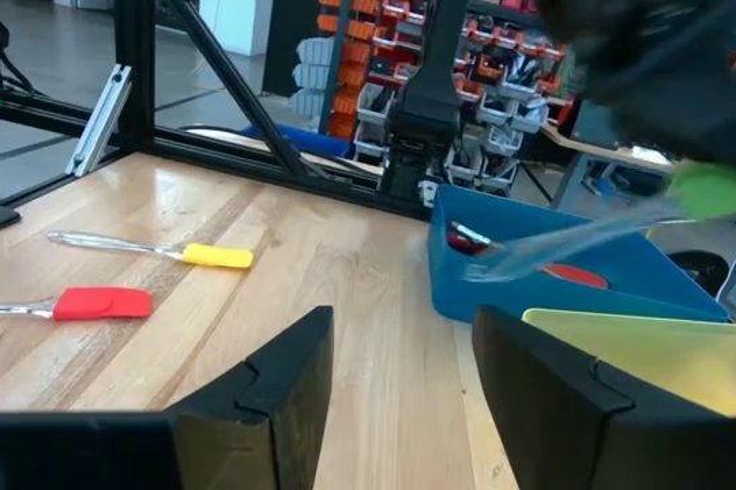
Ignoring left-right and up-down, how far ahead of the fingers along the approach axis is the yellow bin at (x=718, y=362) (millimeters)? about 212 millimetres
Camera view: the yellow bin left or right of the gripper? right
